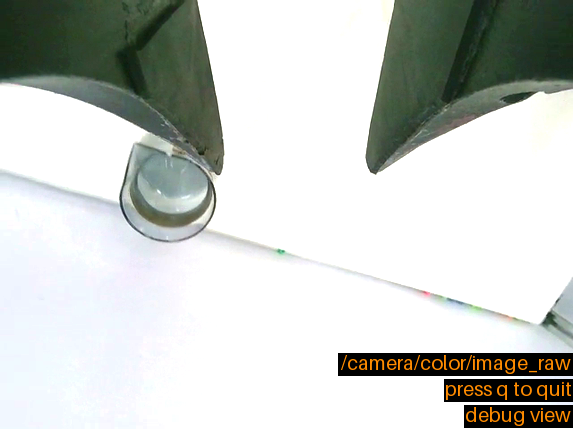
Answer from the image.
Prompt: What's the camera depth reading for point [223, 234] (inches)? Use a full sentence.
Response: Relative to the camera, point [223, 234] sits at a depth of 16.8 inches.

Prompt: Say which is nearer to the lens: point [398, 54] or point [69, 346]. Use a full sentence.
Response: Of point [398, 54] and point [69, 346], the shallower in depth is point [398, 54].

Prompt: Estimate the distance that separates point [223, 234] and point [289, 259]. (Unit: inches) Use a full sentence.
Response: Measured in 3D, the distance from point [223, 234] to point [289, 259] is 3.5 inches.

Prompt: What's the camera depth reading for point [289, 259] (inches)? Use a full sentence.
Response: Along the camera's viewing axis, point [289, 259] is 17.8 inches out.

